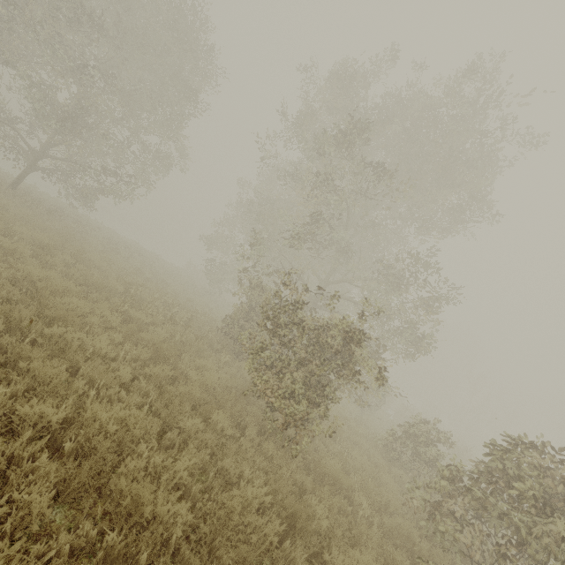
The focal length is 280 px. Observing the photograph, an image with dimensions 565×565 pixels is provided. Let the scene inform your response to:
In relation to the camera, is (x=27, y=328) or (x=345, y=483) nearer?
(x=27, y=328)

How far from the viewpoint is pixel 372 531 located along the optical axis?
5.16 metres

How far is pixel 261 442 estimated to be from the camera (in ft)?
22.1

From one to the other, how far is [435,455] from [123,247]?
21608mm

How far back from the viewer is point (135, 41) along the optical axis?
14.8 meters

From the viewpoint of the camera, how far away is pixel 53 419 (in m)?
3.46

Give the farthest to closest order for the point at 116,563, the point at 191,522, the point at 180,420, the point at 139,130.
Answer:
the point at 139,130
the point at 180,420
the point at 191,522
the point at 116,563

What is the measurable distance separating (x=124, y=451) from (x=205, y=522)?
149cm

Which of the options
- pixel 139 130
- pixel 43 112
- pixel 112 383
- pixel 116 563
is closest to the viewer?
pixel 116 563

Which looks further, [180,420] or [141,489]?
[180,420]

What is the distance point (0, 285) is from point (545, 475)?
11.3m

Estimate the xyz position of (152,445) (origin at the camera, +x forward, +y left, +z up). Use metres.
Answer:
(4.24, 1.95, -2.44)

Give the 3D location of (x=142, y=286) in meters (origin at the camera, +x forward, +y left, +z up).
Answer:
(12.05, 5.97, -0.17)

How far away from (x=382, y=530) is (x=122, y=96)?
22309 mm

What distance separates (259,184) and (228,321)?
14.3 metres

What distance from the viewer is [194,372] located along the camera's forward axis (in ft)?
23.3

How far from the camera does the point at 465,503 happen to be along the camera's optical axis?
19.7 feet

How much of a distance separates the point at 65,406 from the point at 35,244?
8874mm

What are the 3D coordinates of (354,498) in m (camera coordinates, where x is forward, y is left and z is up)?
(6.16, -1.57, -4.70)

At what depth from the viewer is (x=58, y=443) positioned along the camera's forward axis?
12.0 ft

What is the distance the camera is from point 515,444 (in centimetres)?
555

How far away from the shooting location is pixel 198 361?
26.0 feet
